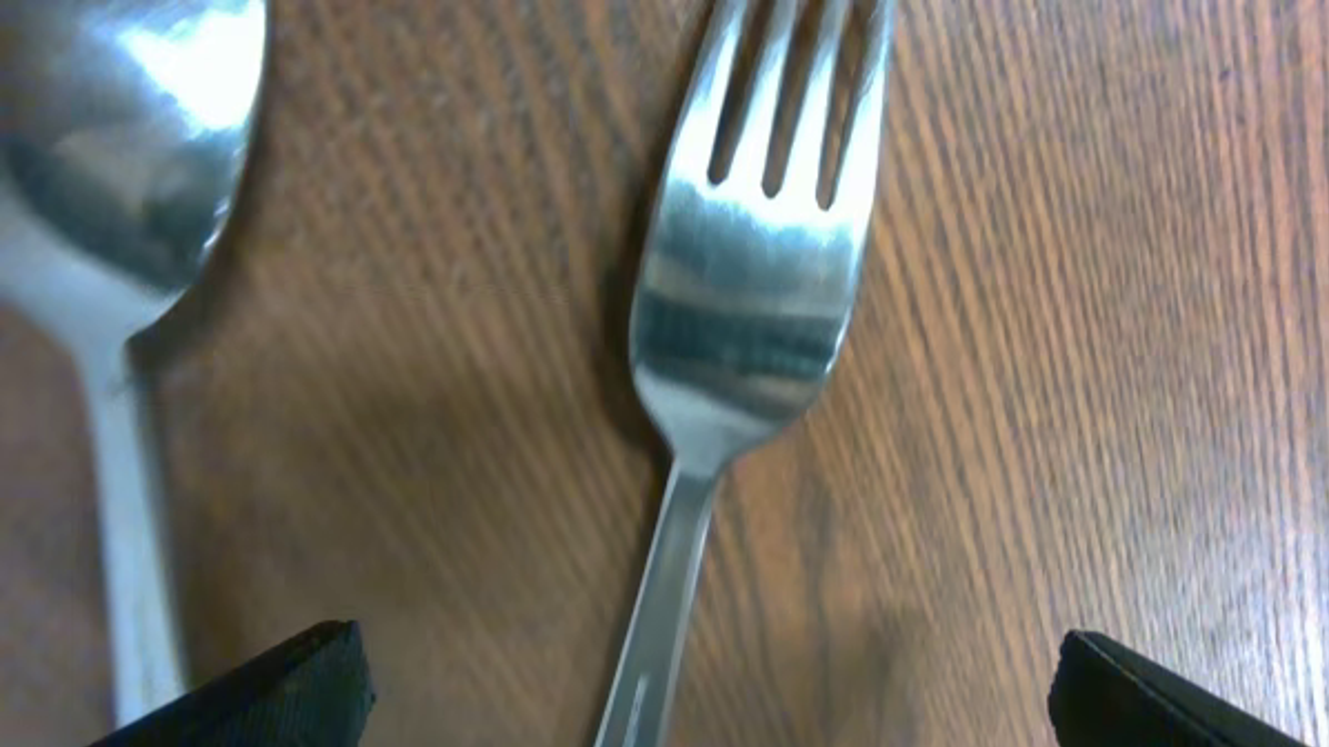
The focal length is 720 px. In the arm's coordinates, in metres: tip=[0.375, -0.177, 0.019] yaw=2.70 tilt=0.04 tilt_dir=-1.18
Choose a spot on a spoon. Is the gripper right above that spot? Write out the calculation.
Spoon: at (130, 74)
Going straight down, the gripper lands at: (710, 543)
Error right in the picture ≈ -0.073 m
Error up in the picture ≈ 0.072 m
Picture right, in the arm's axes = (cos(yaw), sin(yaw)) = (cos(2.70), sin(2.70)) = (-0.904, 0.427)
Picture up, in the arm's axes = (-sin(yaw), cos(yaw)) = (-0.427, -0.904)
Move = error right × picture right + error up × picture up = -0.073 × (-0.904, 0.427) + 0.072 × (-0.427, -0.904) = (0.035, -0.096) m
Goal = tip + move = (0.375, -0.177) + (0.035, -0.096) = (0.410, -0.273) m
Distance to move = √(0.035² + (-0.096)²) = 0.102 m
Lined up (within 0.02 m)? 0.102 ≥ 0.02, so no
